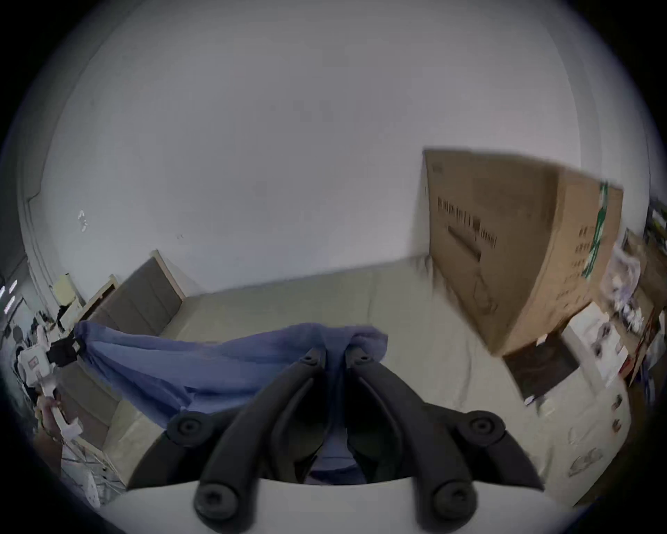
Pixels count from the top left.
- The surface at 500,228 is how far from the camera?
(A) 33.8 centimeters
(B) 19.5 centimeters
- A
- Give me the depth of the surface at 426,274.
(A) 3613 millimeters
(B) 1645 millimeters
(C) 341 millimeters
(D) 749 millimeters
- D
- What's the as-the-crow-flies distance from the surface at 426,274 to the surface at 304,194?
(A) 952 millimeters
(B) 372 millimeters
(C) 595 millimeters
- C
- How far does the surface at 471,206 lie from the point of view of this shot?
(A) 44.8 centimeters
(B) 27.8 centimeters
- A
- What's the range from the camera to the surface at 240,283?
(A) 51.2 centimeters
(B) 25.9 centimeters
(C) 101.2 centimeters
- C
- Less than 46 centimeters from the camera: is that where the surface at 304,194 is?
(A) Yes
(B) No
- B
